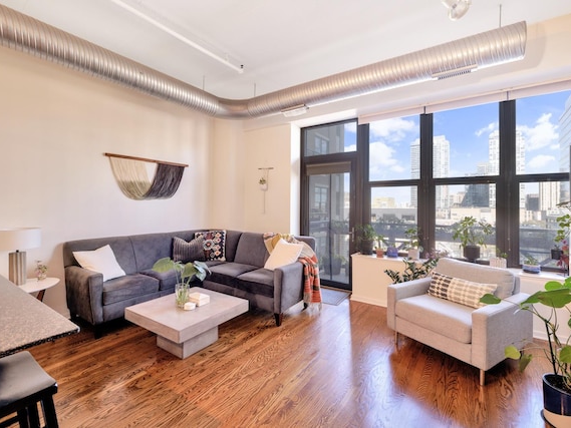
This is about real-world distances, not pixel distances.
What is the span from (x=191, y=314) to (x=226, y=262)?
5.66 feet

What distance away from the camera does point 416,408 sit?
1.86 m

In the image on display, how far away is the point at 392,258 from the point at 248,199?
8.51 ft

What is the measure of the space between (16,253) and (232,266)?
2.25 metres

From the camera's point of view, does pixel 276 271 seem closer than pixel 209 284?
Yes

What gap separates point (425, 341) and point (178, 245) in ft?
10.7

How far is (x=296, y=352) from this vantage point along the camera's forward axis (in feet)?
8.37

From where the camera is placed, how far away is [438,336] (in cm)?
233

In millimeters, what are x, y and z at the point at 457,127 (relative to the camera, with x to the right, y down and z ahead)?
(2191, -1104, 3593)

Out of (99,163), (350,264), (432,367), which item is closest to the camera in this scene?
(432,367)

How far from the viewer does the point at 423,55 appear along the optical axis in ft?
8.74

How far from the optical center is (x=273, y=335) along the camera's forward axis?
9.47 feet

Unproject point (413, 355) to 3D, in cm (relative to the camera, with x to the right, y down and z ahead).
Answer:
(116, 128, 253)

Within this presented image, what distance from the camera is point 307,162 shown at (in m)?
4.76

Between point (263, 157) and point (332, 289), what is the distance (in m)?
2.50

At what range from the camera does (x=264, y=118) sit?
15.7ft

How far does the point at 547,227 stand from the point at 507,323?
1607 mm

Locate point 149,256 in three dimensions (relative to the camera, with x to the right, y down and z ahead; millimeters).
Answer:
(-1866, 575, 3736)

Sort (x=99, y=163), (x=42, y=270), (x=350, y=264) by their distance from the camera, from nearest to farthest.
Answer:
(x=42, y=270), (x=99, y=163), (x=350, y=264)

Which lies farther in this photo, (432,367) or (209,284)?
(209,284)

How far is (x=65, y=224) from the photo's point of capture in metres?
3.18

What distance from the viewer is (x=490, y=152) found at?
3.39 m
